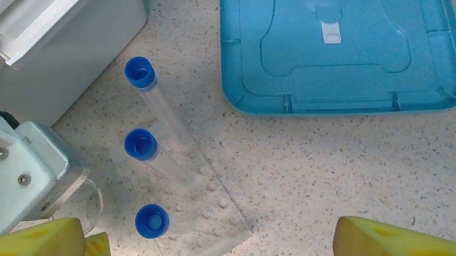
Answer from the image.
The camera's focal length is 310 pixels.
1. How far must you still advance to be level with the lid near <339, 23> (centimeters)?
28.8
2. I need to line up with the lid near <339, 23>. How far sideways (centimeters)? Positive means right.
+14.9
3. Report the horizontal and vertical correction that brings the gripper in line with the white bin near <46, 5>. Measure in centimeters. Count right and up as positive.
(-11.6, +4.6)
4. What forward distance along the gripper's pointing direction separates the fingertips from the white bin (centimeters)?
16.8
5. What's the end-effector-frame vertical offset between the gripper's line and the lid near <339, 23> (centimeters)? Count up as positive.
+1.5
